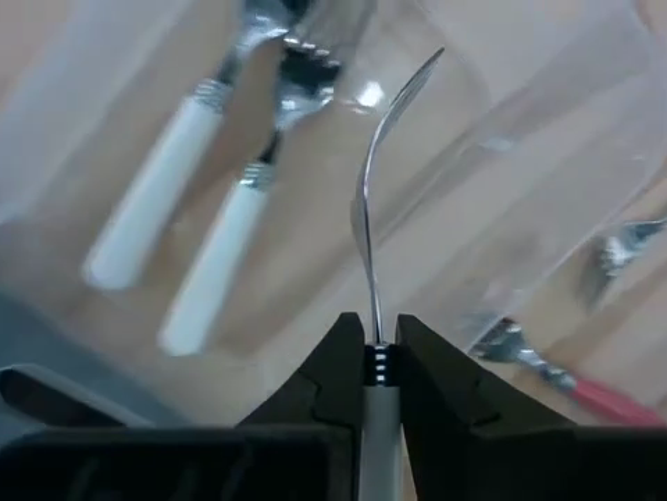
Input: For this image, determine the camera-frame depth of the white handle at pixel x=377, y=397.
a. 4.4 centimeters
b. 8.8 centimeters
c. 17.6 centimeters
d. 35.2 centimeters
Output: b.
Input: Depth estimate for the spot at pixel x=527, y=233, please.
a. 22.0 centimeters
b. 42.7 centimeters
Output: a.
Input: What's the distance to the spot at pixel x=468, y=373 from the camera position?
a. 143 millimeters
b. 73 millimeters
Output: b.
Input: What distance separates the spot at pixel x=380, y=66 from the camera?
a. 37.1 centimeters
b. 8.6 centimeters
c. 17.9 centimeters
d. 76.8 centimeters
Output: c.
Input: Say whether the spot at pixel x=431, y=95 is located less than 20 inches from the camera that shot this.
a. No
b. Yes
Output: b.
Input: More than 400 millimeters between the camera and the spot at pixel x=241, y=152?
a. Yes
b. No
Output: b.
